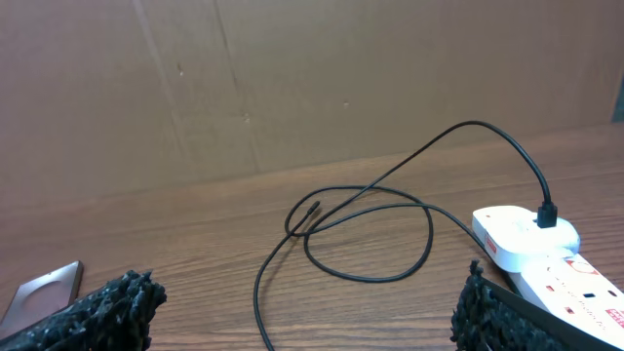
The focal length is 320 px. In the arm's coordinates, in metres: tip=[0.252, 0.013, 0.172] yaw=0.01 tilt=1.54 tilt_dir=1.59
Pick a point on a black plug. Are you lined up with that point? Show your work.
Black plug: pixel (547, 211)
Spot straight below the gripper: below the image
Error right in the image ≈ 0.195 m
Error up in the image ≈ 0.170 m
Image right, in the arm's axes = (cos(yaw), sin(yaw)) = (cos(0.01), sin(0.01)) = (1.000, 0.010)
Image up, in the arm's axes = (-sin(yaw), cos(yaw)) = (-0.010, 1.000)
Move = error right × image right + error up × image up = 0.195 × (1.000, 0.010) + 0.170 × (-0.010, 1.000) = (0.193, 0.172) m
Target = tip + move = (0.252, 0.013) + (0.193, 0.172) = (0.445, 0.185) m
Length of the move = √(0.193² + 0.172²) = 0.259 m
Lined up (within 0.02 m)? 0.259 ≥ 0.02, so no
